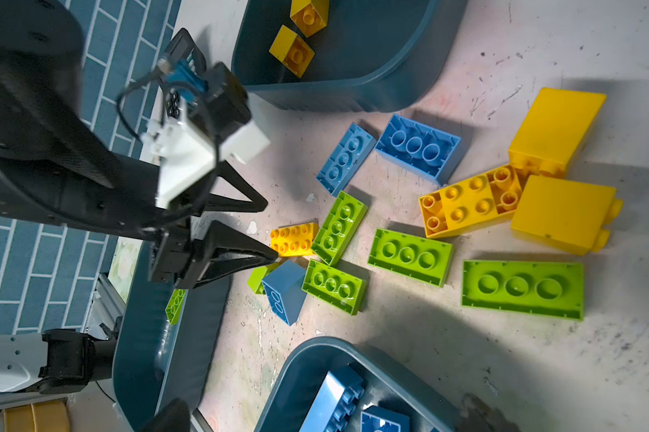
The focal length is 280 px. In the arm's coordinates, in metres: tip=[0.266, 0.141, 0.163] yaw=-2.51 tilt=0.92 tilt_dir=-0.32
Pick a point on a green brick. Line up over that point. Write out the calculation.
Green brick: pixel (542, 289)
Going straight down, the gripper lands at: (436, 362)
Error right in the picture ≈ 0.070 m
Error up in the picture ≈ 0.047 m
Picture right, in the arm's axes = (cos(yaw), sin(yaw)) = (cos(-2.51), sin(-2.51)) = (-0.807, -0.590)
Picture up, in the arm's axes = (-sin(yaw), cos(yaw)) = (0.590, -0.807)
Move = error right × picture right + error up × picture up = 0.070 × (-0.807, -0.590) + 0.047 × (0.590, -0.807) = (-0.029, -0.079) m
Target = tip + move = (0.266, 0.141) + (-0.029, -0.079) = (0.237, 0.062) m
Distance to move = √((-0.029)² + (-0.079)²) = 0.084 m
Lined up to begin with (within 0.02 m)? 0.084 ≥ 0.02, so no
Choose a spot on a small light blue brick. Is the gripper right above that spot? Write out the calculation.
Small light blue brick: pixel (341, 390)
Going straight down, the gripper lands at: (436, 362)
Error right in the picture ≈ -0.062 m
Error up in the picture ≈ -0.020 m
Picture right, in the arm's axes = (cos(yaw), sin(yaw)) = (cos(-2.51), sin(-2.51)) = (-0.807, -0.590)
Picture up, in the arm's axes = (-sin(yaw), cos(yaw)) = (0.590, -0.807)
Move = error right × picture right + error up × picture up = -0.062 × (-0.807, -0.590) + (-0.020) × (0.590, -0.807) = (0.038, 0.053) m
Target = tip + move = (0.266, 0.141) + (0.038, 0.053) = (0.304, 0.194) m
Distance to move = √(0.038² + 0.053²) = 0.065 m
Lined up (within 0.02 m)? 0.065 ≥ 0.02, so no
